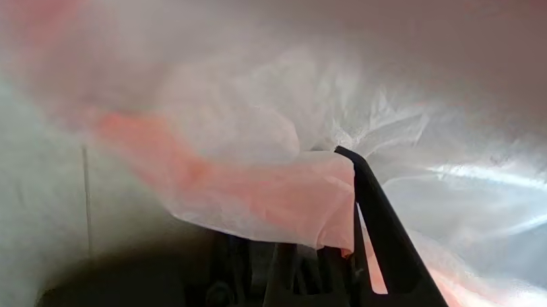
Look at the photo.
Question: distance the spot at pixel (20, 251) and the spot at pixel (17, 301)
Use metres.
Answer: 0.081 metres

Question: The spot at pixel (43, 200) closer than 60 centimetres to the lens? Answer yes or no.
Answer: yes

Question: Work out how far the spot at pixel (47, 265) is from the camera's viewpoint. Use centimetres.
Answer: 55.7 centimetres

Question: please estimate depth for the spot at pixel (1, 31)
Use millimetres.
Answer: 386 millimetres

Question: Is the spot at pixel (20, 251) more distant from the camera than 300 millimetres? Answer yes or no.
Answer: yes

